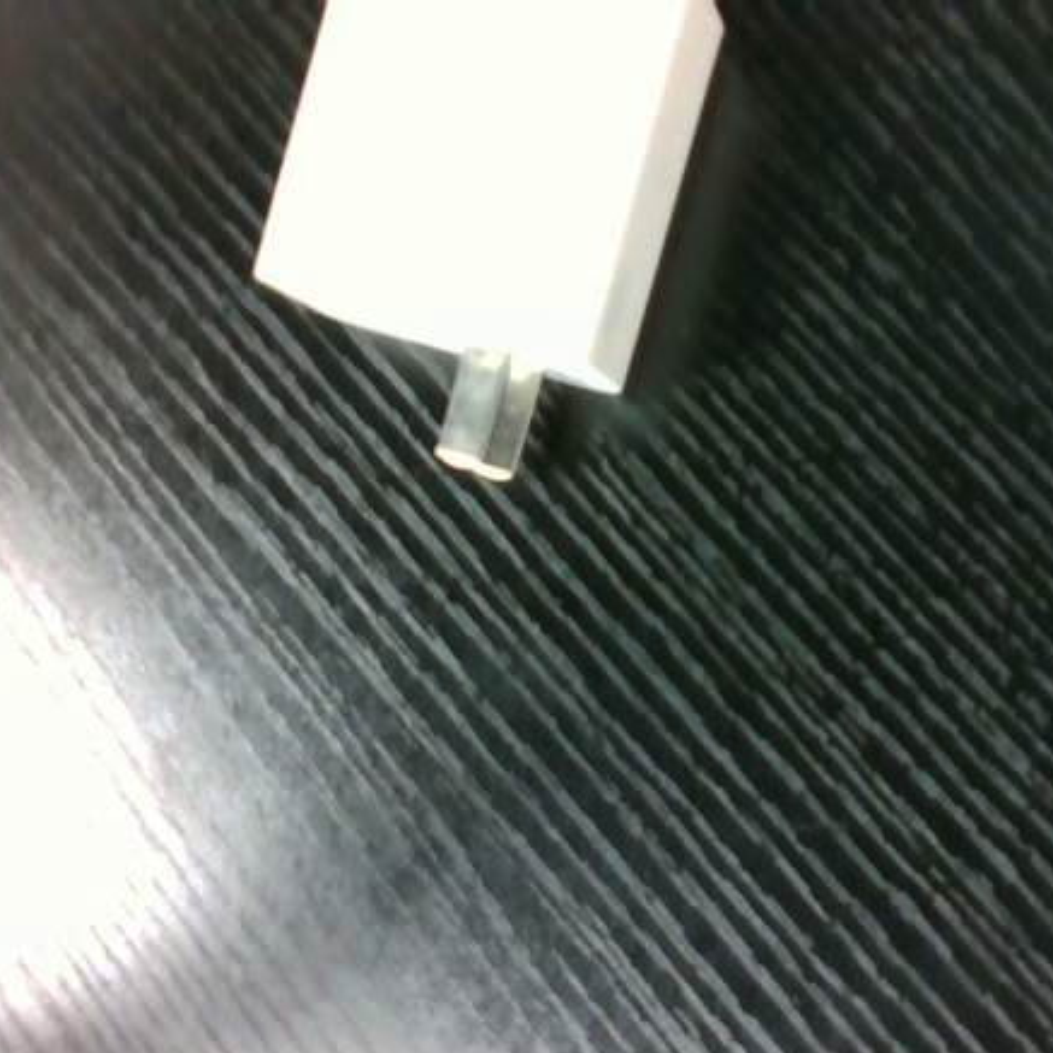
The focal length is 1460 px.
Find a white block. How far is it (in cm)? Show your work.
Position in the image: (490, 172)
Opposite edges: (300, 103), (673, 207)
Apparent size = √((673 − 300)² + (207 − 103)²) = 387 px
True size ≈ 4.9 cm
Distance from the camera = focal length × true size / apparent size = 1460 × 4.9 / 387 = 18.5 cm
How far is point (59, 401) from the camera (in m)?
0.213
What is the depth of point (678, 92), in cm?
18.6
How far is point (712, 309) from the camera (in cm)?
19.6
